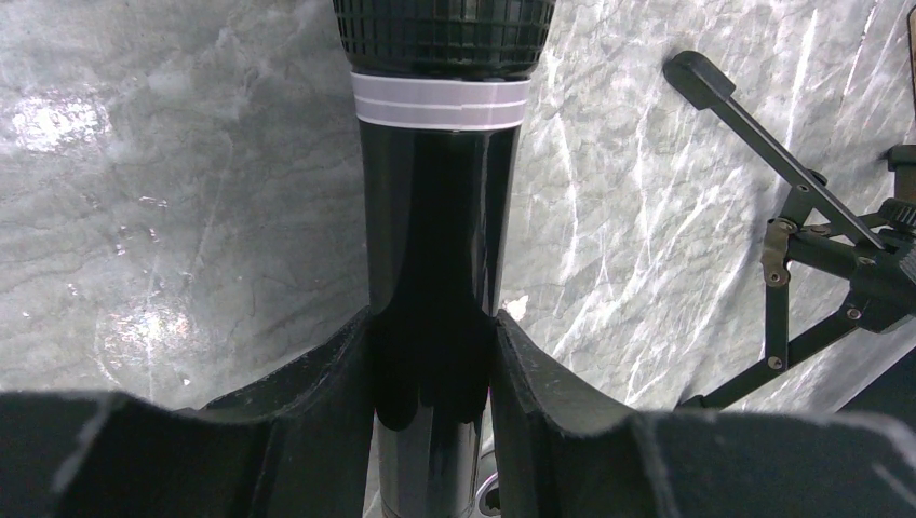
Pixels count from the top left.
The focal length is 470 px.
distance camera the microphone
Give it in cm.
8.6
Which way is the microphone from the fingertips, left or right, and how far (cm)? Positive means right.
+0.4
